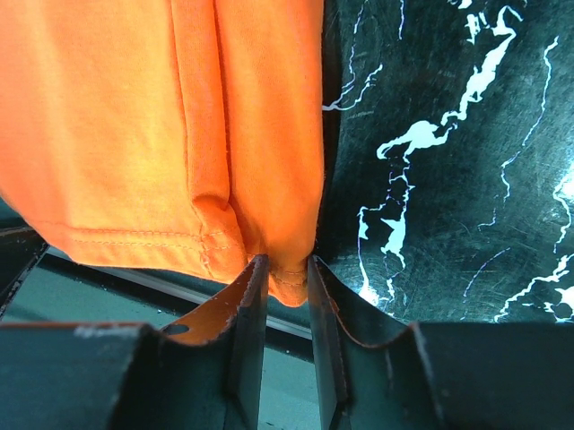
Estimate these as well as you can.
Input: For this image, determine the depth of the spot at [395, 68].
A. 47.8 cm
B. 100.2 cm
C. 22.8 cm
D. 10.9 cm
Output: D
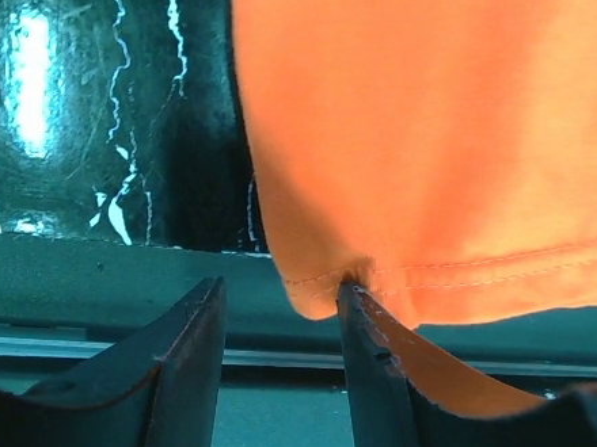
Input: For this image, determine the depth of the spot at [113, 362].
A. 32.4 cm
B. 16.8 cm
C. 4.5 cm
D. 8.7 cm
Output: D
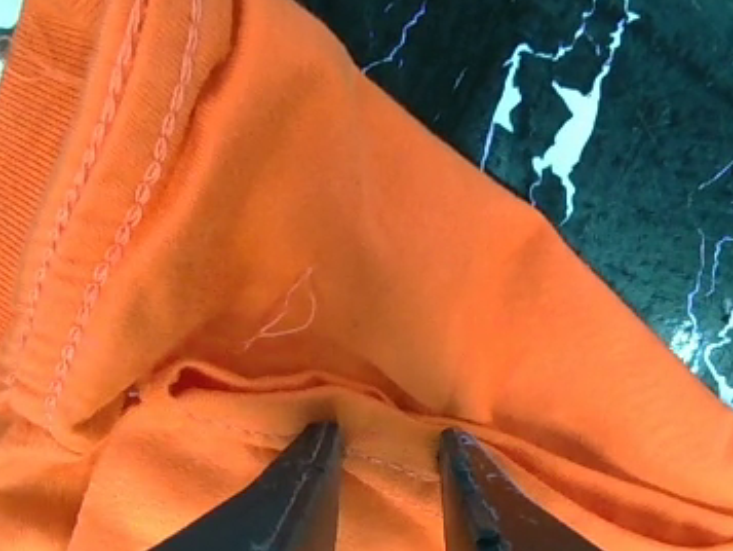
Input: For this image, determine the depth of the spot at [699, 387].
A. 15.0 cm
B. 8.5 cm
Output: A
